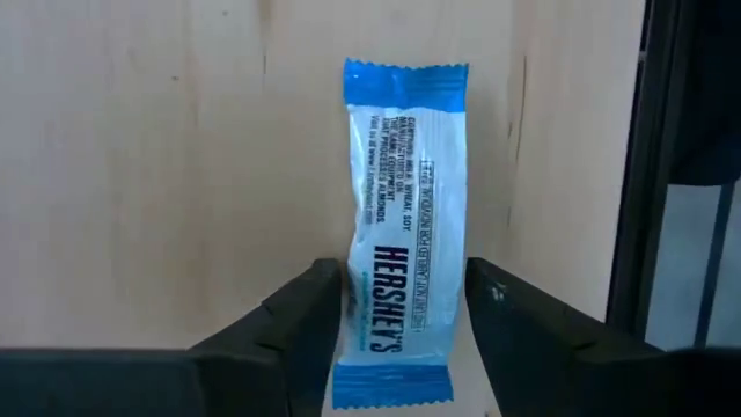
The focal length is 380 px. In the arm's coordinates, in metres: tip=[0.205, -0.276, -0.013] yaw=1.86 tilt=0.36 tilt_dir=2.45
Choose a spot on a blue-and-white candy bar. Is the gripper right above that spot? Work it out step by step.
Blue-and-white candy bar: pixel (403, 220)
Going straight down, the gripper lands at: (407, 277)
Error right in the picture ≈ -0.007 m
Error up in the picture ≈ 0.020 m
Picture right, in the arm's axes = (cos(yaw), sin(yaw)) = (cos(1.86), sin(1.86)) = (-0.285, 0.958)
Picture up, in the arm's axes = (-sin(yaw), cos(yaw)) = (-0.958, -0.285)
Move = error right × picture right + error up × picture up = -0.007 × (-0.285, 0.958) + 0.020 × (-0.958, -0.285) = (-0.017, -0.012) m
Goal = tip + move = (0.205, -0.276) + (-0.017, -0.012) = (0.188, -0.288) m
Length of the move = √((-0.017)² + (-0.012)²) = 0.021 m
Lined up (within 0.02 m)? 0.021 ≥ 0.02, so no
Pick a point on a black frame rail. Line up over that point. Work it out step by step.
Black frame rail: pixel (660, 174)
Going straight down, the gripper lands at: (407, 277)
Error right in the picture ≈ 0.091 m
Error up in the picture ≈ 0.028 m
Picture right, in the arm's axes = (cos(yaw), sin(yaw)) = (cos(1.86), sin(1.86)) = (-0.285, 0.958)
Picture up, in the arm's axes = (-sin(yaw), cos(yaw)) = (-0.958, -0.285)
Move = error right × picture right + error up × picture up = 0.091 × (-0.285, 0.958) + 0.028 × (-0.958, -0.285) = (-0.053, 0.079) m
Goal = tip + move = (0.205, -0.276) + (-0.053, 0.079) = (0.152, -0.197) m
Length of the move = √((-0.053)² + 0.079²) = 0.095 m
Lined up to begin with (within 0.02 m)? 0.095 ≥ 0.02, so no
